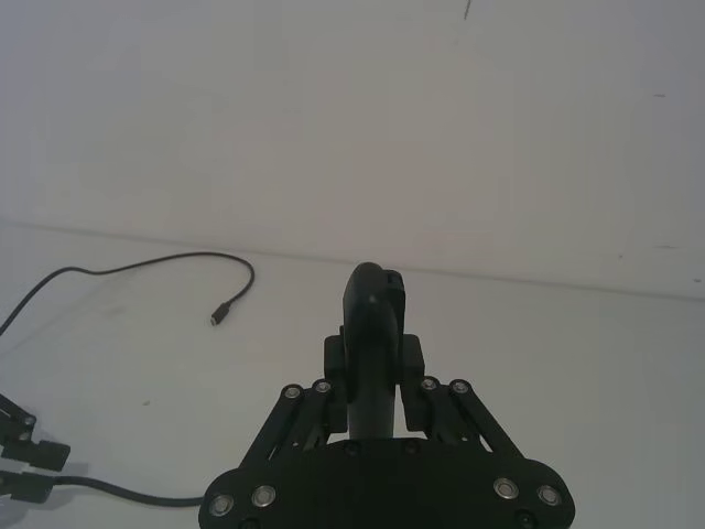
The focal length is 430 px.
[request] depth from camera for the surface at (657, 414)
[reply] 422 mm
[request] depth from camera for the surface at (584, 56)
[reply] 463 mm
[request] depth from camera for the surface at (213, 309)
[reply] 538 mm
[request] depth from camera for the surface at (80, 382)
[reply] 430 mm
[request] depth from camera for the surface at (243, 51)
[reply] 537 mm
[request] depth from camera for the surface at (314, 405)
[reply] 143 mm
